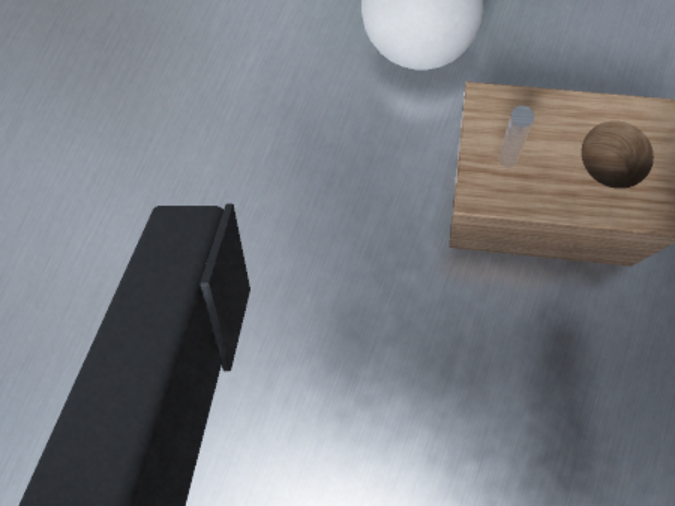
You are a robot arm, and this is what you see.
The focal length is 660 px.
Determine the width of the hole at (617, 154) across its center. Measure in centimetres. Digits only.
2
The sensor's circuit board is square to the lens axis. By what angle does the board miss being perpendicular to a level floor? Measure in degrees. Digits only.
77
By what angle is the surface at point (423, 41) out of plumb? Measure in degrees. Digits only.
29
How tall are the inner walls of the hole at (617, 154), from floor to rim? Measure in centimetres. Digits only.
2
